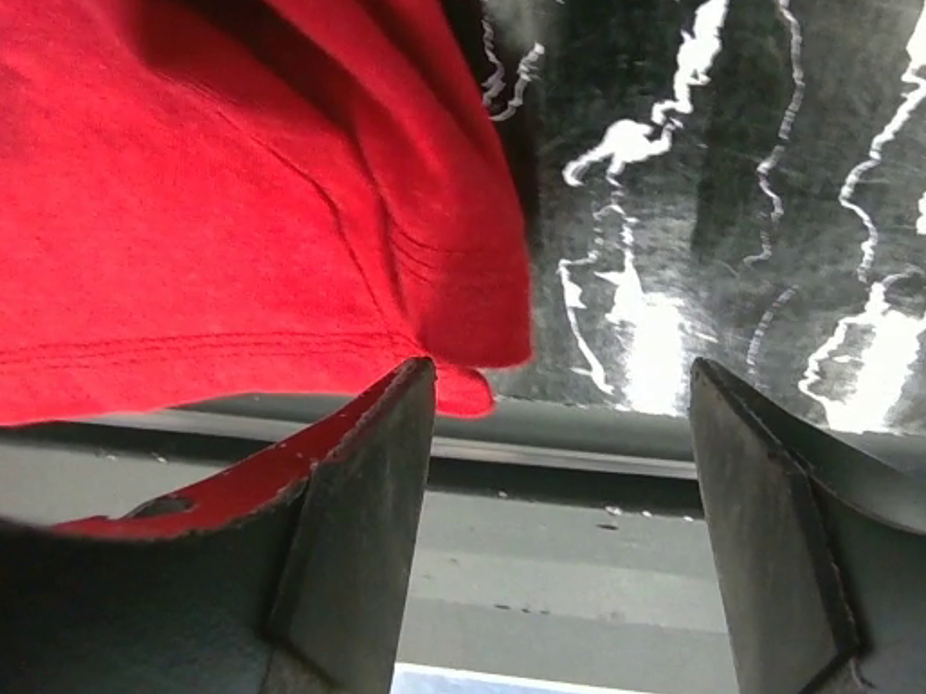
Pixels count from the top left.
[INFO] the red cloth seen at (249,191) horizontal side vs hand: Left
[INFO] forward TCP travel left to the red cloth seen at (249,191): 1.3 inches
